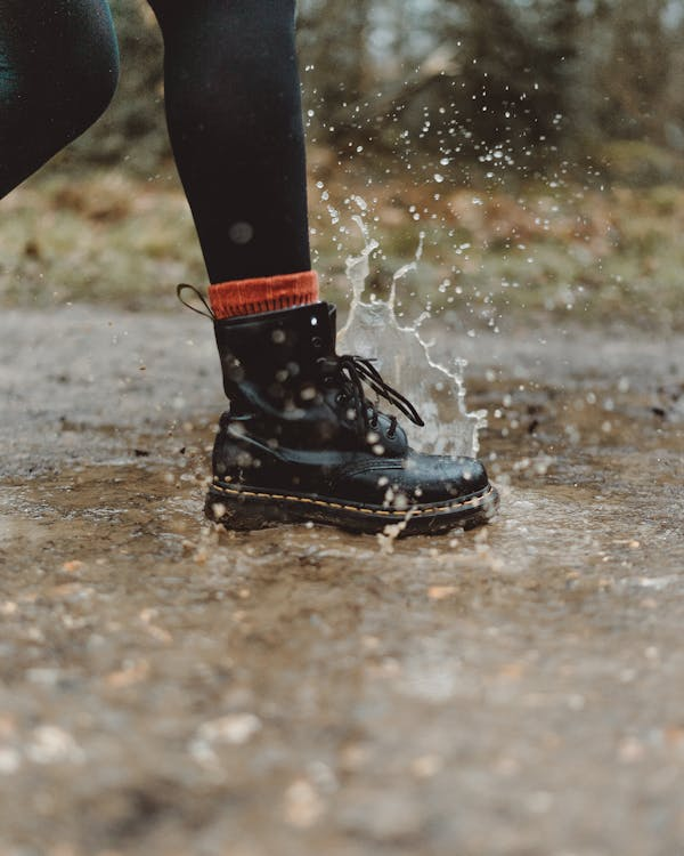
the boot sole real-world length - 0.3 m
the boot sole distance from lens - 1.4 m
